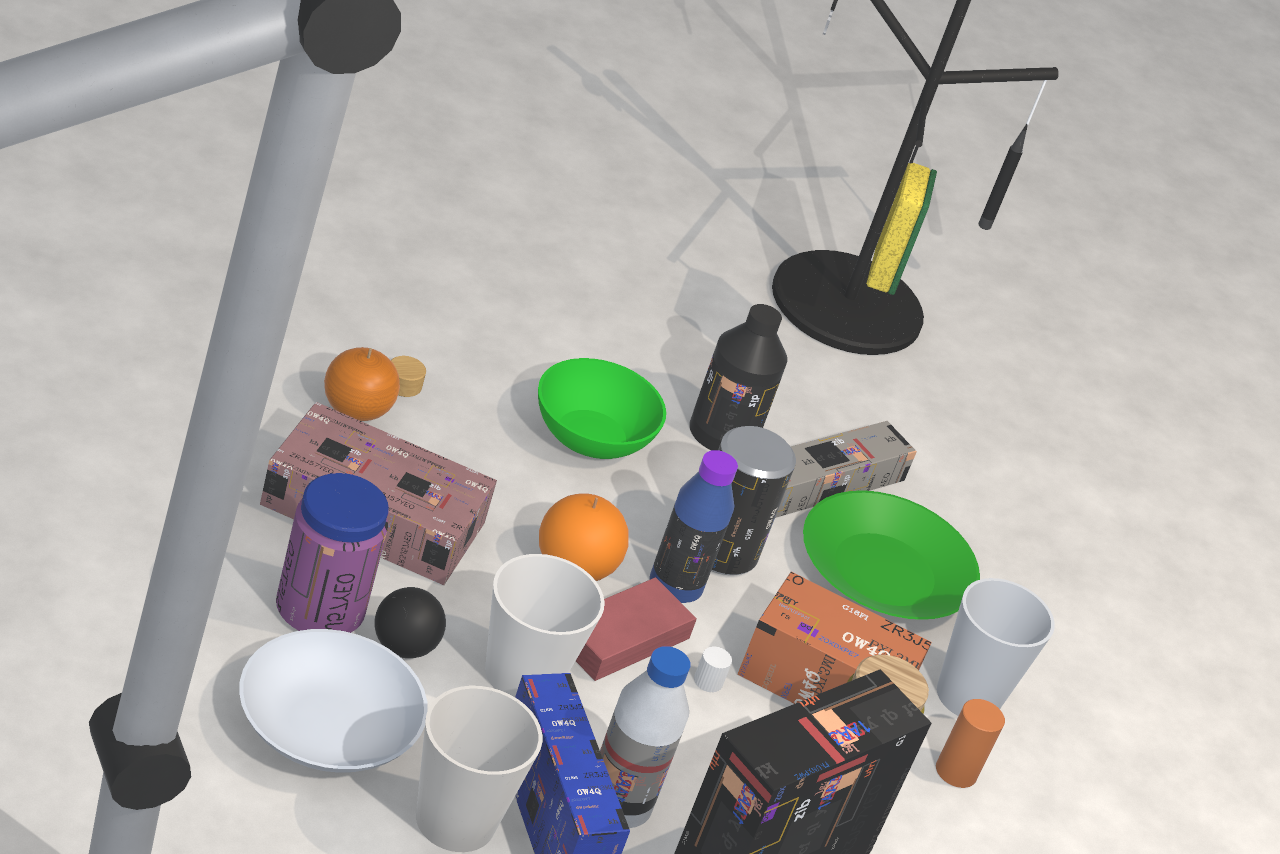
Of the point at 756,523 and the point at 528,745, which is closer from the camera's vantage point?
the point at 528,745

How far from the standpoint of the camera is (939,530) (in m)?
2.30

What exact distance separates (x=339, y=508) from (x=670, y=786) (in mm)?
339

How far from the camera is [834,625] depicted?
6.869 ft

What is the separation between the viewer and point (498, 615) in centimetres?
198.2

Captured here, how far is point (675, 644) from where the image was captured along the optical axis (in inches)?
83.63

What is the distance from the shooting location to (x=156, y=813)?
66.45 inches

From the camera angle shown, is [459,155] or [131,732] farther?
[459,155]

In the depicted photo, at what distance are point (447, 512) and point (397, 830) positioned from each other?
0.31m

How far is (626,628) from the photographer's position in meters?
2.09

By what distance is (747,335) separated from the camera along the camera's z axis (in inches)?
89.65

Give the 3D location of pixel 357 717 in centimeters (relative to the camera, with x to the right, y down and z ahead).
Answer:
(-21.8, 22.5, 196.7)

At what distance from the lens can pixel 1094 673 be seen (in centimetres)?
223.4

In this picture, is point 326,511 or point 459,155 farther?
point 459,155

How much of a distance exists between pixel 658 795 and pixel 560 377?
0.49 meters

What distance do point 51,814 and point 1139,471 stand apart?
1146 millimetres

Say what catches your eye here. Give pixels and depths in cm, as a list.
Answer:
- box (819, 641): 207.4 cm
- sponge (901, 228): 227.1 cm

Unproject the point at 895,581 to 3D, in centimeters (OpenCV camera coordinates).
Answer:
(22.6, 13.7, 225.5)
